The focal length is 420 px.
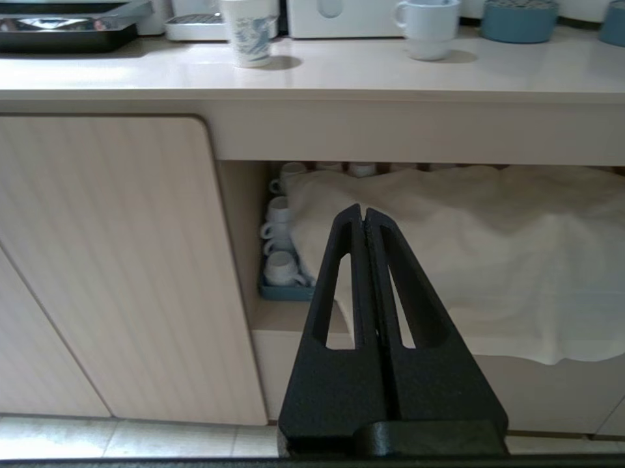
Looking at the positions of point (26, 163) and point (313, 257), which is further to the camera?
point (313, 257)

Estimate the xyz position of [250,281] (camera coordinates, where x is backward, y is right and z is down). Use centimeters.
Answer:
(-83.2, -11.8, 9.2)

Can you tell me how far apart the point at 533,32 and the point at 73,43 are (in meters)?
0.736

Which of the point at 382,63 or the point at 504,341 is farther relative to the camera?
the point at 504,341

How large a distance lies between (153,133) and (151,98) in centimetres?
4.7

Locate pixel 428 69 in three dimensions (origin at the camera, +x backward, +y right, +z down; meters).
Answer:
(-0.586, 0.162, -0.229)

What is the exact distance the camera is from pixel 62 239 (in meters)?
0.726

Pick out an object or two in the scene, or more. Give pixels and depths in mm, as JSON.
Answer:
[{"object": "white cloth", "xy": [482, 260], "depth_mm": 800}]

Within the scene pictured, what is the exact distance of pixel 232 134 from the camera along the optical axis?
23.27 inches

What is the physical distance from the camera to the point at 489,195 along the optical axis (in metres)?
0.843

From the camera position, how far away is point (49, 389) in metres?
1.044

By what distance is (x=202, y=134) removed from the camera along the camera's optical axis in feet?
1.911

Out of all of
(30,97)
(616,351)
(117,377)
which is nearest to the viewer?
(30,97)

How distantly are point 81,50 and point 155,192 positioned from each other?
0.275 m

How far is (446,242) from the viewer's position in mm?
800

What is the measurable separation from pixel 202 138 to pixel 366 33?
343 millimetres

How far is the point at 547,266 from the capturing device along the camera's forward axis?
0.778 metres

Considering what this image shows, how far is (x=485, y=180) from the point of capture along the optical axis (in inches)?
34.48
